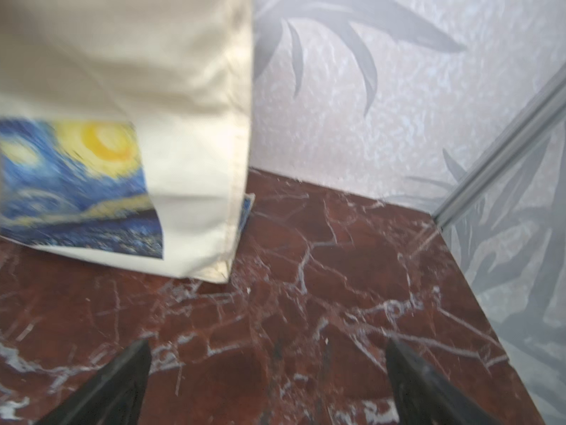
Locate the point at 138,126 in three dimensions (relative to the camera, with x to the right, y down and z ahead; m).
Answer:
(-0.090, -0.049, 0.141)

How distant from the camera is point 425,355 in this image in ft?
0.970

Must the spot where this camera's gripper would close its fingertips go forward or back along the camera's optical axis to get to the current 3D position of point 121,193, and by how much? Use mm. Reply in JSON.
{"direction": "forward", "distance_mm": 69}

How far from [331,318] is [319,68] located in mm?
343

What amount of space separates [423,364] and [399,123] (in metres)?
0.433

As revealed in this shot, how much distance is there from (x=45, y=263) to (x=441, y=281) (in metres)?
0.525

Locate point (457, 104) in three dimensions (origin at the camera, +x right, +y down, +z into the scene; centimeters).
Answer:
(28.2, -16.4, 40.9)

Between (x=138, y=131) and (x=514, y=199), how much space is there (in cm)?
54.7

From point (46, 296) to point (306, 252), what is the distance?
30.1 centimetres

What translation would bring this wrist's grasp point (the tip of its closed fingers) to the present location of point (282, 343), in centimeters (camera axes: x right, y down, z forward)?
(0.5, 8.0, 16.2)

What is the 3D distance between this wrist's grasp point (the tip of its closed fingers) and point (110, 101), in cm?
15.0

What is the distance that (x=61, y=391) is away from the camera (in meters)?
0.179

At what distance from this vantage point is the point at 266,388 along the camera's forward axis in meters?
0.225

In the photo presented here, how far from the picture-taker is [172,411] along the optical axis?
0.193 meters

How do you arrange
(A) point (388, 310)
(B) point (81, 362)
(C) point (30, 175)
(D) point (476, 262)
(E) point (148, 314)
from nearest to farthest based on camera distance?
1. (C) point (30, 175)
2. (B) point (81, 362)
3. (E) point (148, 314)
4. (A) point (388, 310)
5. (D) point (476, 262)

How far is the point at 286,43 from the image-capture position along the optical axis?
1.188 feet

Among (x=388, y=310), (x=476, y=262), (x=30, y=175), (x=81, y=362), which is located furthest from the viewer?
(x=476, y=262)

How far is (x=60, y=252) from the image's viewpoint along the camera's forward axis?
0.717ft

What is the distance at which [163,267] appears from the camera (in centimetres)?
23.8

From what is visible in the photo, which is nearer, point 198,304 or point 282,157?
point 198,304

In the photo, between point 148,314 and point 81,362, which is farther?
point 148,314

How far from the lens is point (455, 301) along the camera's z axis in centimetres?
36.7

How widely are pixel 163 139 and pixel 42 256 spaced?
0.750 feet

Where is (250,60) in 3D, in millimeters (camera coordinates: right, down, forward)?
(-18, -76, 127)

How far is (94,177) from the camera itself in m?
0.153

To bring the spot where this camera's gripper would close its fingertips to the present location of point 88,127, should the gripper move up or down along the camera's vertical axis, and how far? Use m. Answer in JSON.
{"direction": "up", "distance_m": 0.099}
